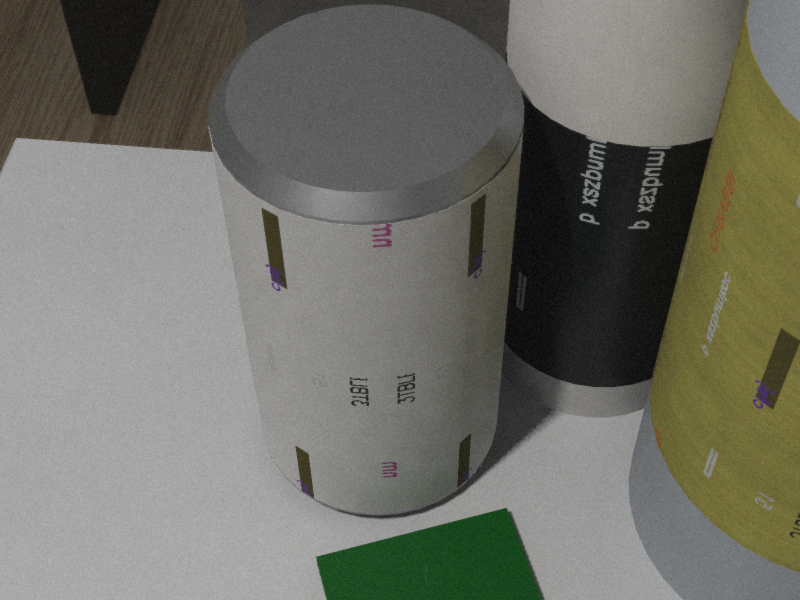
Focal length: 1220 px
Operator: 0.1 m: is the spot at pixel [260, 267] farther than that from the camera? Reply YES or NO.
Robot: YES
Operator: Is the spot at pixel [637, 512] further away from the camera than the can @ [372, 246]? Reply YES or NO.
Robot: YES
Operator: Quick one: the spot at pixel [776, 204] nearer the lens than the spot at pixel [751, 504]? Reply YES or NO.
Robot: YES
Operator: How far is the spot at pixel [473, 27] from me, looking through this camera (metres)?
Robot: ~0.789 m
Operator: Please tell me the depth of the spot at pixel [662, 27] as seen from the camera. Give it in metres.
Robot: ~0.247 m
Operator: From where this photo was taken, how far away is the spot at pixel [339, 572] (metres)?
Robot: ~0.313 m
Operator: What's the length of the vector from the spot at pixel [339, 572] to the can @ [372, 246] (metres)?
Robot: ~0.109 m
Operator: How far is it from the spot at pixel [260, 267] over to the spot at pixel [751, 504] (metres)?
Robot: ~0.118 m
